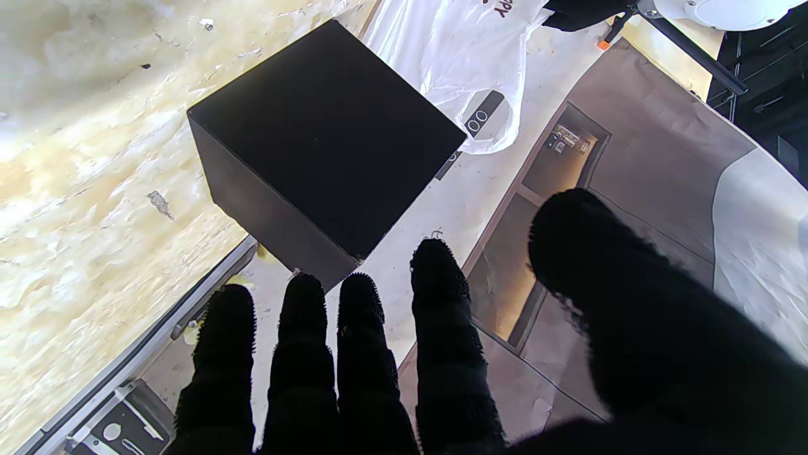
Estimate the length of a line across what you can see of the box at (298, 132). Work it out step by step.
True size ≈ 14.4 cm
Edges: (237, 78), (398, 220)
Size in the image = √((398 - 237)² + (220 - 78)²) = 215 px
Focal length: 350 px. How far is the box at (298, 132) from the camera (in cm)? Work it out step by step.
Depth = focal length × true size / size in the image = 350 × 14.4 / 215 = 23.4 cm
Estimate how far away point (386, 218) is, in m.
0.231
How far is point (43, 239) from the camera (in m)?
0.197
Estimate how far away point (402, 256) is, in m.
0.616
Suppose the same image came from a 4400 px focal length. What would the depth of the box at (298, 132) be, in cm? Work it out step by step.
Depth = focal length × true size / size in the image = 4400 × 14.4 / 215 = 294.7 cm
